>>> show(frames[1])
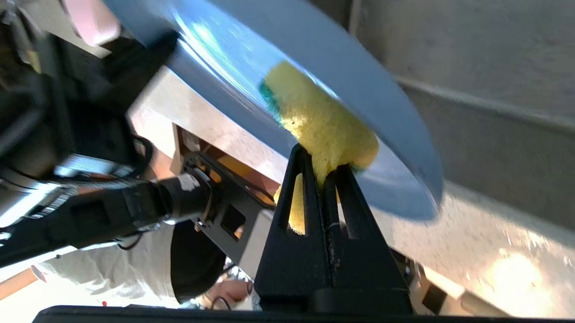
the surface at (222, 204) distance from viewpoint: 0.561 meters.
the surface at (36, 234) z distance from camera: 0.354 meters.
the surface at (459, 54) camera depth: 0.392 meters.
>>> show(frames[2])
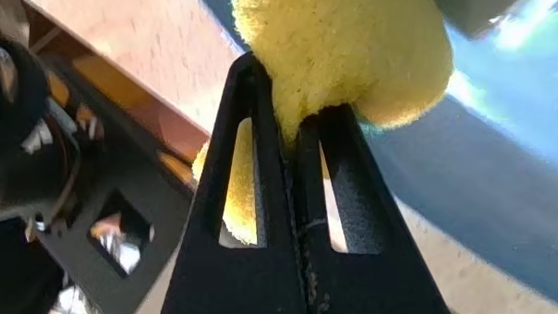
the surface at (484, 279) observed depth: 0.301 meters.
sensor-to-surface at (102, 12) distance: 0.405 meters.
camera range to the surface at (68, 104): 0.491 meters.
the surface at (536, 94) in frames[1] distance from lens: 0.353 meters.
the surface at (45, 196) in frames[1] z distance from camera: 0.226 meters.
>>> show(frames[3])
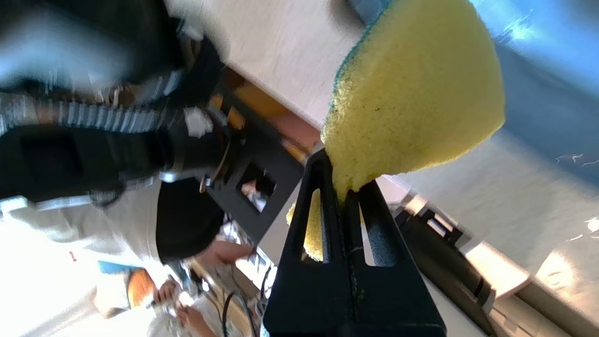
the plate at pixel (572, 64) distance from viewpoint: 0.196 meters.
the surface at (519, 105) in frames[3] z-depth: 0.210 meters.
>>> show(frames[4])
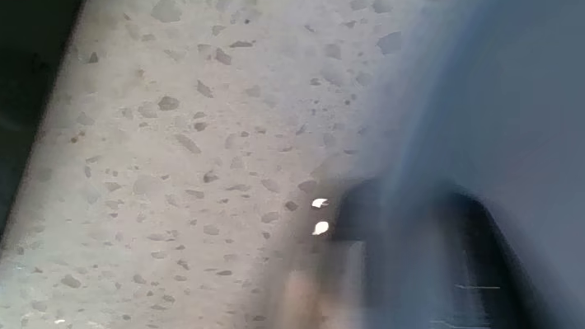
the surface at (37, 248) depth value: 0.141 meters.
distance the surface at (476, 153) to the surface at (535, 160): 0.015 meters.
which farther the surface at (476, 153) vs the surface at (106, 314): The surface at (106, 314).
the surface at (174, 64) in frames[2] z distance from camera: 0.378 meters.
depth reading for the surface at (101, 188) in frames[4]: 0.133 meters.
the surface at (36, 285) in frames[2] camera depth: 1.031 meters.
